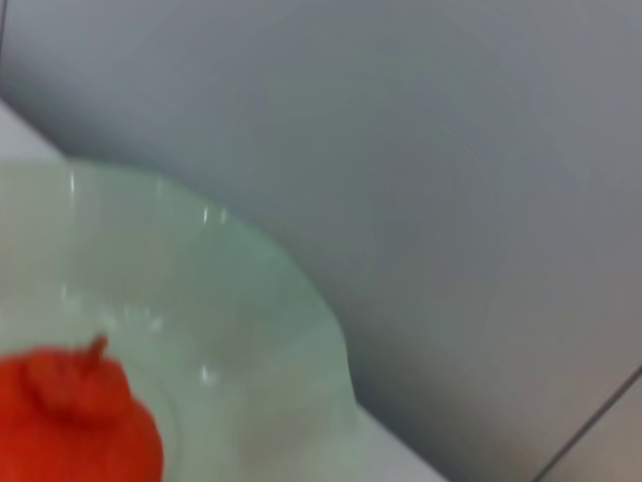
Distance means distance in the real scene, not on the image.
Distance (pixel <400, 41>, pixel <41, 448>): 21.3 cm
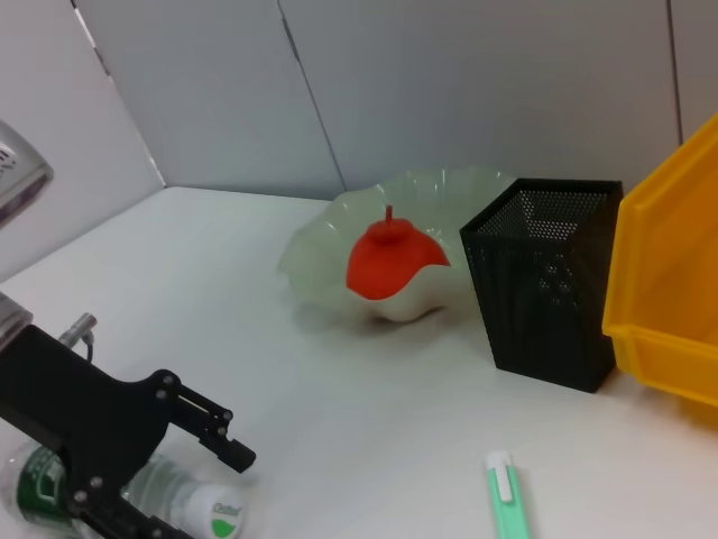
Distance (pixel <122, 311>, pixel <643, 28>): 56.3 cm
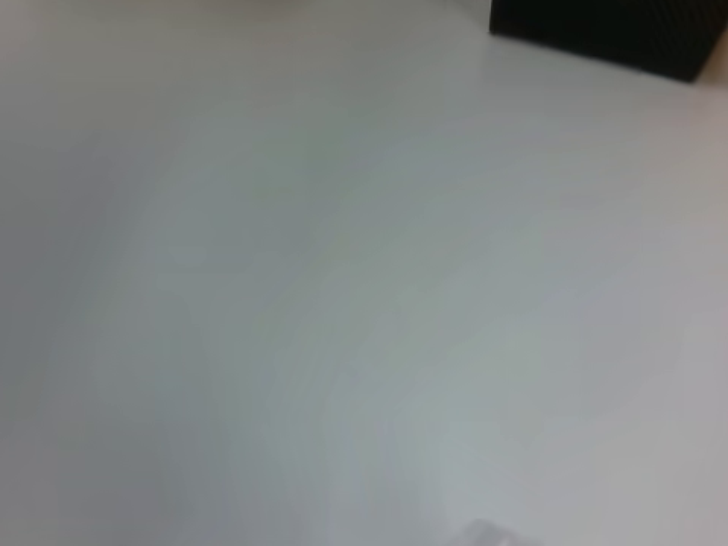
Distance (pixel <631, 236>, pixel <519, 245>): 3.5 cm
